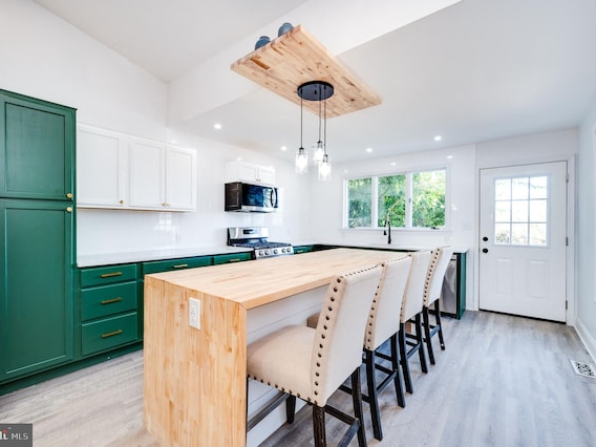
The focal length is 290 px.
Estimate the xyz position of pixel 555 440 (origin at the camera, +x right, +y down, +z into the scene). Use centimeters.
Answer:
(146, 123, 165)

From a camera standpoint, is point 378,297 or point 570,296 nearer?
point 378,297

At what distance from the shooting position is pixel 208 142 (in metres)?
4.01

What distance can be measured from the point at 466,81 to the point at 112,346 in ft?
12.3

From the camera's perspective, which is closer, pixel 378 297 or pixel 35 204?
pixel 378 297

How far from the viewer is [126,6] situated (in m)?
2.49

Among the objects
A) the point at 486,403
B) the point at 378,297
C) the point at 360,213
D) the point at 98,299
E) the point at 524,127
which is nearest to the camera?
the point at 378,297

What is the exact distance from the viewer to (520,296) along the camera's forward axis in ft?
12.5

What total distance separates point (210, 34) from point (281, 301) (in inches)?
99.0

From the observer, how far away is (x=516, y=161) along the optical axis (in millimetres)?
3844

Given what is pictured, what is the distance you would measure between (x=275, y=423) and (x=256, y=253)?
86.4 inches

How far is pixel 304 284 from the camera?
146 centimetres

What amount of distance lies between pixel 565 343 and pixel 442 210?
2.09m

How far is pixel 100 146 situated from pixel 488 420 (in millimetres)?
3744

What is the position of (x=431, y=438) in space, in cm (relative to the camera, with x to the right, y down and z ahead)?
(76, 122, 166)

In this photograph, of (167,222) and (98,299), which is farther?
(167,222)

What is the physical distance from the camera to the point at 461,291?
149 inches

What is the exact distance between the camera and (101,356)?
2542mm

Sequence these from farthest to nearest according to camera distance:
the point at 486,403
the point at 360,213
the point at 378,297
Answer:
the point at 360,213, the point at 486,403, the point at 378,297

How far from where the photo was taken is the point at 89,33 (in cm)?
285

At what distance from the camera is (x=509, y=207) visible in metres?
3.92

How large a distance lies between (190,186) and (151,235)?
74 centimetres

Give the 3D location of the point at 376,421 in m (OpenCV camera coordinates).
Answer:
(0.44, 1.12, 1.64)
